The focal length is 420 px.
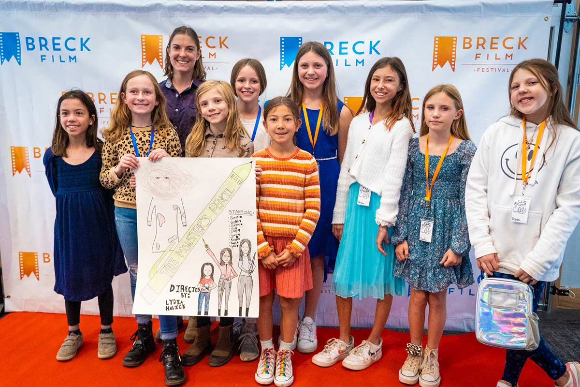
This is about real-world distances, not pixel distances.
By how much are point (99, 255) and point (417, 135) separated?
2.02 m

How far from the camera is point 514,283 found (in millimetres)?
1901

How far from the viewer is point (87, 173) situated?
2.32m

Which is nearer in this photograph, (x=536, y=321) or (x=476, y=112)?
(x=536, y=321)

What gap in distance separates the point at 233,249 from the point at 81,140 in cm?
109

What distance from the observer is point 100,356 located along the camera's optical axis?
97.2 inches

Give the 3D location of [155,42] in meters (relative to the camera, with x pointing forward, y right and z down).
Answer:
(2.86, -0.92, -1.04)

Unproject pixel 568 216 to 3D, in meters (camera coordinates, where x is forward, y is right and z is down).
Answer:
(1.84, 1.23, 0.10)

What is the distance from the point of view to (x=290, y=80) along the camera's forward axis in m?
2.86

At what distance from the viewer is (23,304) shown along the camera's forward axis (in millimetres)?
3164

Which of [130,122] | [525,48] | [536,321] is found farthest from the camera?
[525,48]

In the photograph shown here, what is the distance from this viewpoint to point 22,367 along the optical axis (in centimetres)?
241

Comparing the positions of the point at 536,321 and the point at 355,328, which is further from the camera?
the point at 355,328

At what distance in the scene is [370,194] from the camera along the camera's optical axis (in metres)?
2.26

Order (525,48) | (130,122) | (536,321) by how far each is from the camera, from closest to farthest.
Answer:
(536,321), (130,122), (525,48)

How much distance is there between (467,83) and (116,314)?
9.87 feet

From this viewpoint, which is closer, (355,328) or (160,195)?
(160,195)

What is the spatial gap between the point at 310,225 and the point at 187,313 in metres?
0.79

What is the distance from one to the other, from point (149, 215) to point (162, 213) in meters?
0.07

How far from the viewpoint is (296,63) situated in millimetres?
2422

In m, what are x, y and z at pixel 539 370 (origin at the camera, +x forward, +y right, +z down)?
(2.42, 1.46, 1.03)

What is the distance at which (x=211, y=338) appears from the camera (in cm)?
277

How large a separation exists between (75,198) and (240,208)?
37.9 inches
